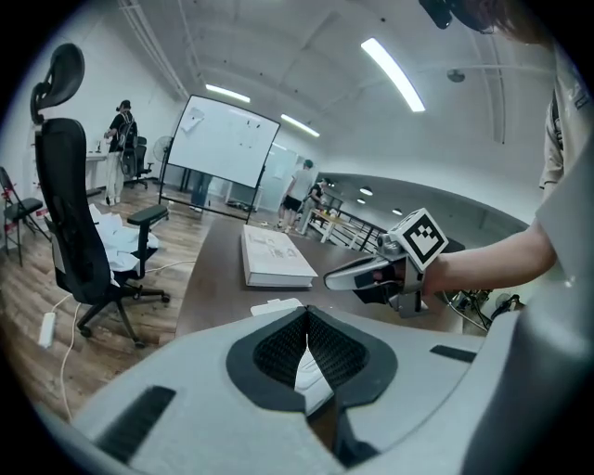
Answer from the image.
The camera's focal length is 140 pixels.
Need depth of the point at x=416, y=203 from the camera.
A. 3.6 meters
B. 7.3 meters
A
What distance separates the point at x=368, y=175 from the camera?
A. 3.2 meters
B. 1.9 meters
A
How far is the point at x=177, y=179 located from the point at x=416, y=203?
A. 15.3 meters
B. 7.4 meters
B
